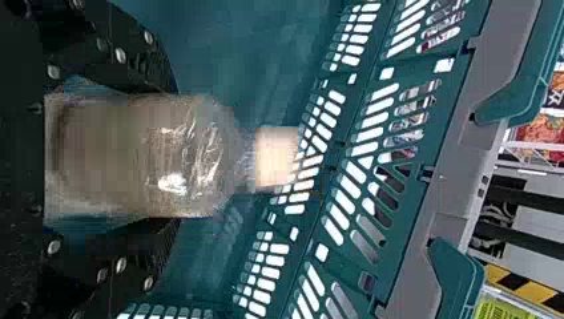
From the camera, how far is the point at x=419, y=208 (inches)? Answer in a sentence.
The point at x=419, y=208 lies at roughly 7.4 in from the camera.
Say the depth of the point at x=494, y=194. Report lengths in inches. Answer in a sentence.
In this image, the depth of the point at x=494, y=194 is roughly 40.7 in.
Of the point at x=387, y=247 and the point at x=180, y=61, which one is farther from the camera? Answer in a sentence.
From the camera's viewpoint, the farther of the point at x=180, y=61 and the point at x=387, y=247 is the point at x=180, y=61.
Note to self: check how much farther the point at x=511, y=234 is from the camera than the point at x=385, y=275. Report lengths in inches. Answer in a sentence.
The extra depth of the point at x=511, y=234 over the point at x=385, y=275 is 38.1 in.
How distant is the point at x=511, y=234 from the point at x=494, y=194 (inches)? Answer in a sentence.
The 3D distance between the point at x=494, y=194 and the point at x=511, y=234 comes to 10.6 in.
How far into the scene is the point at x=318, y=83, counting from the camera (inches)? Answer in a sentence.
The distance from the camera to the point at x=318, y=83 is 14.2 in.
What's the as-the-crow-flies distance from the point at x=419, y=208 to the point at x=180, y=61 (inches)? Answer in a sentence.
The distance from the point at x=419, y=208 to the point at x=180, y=61 is 10.1 in.
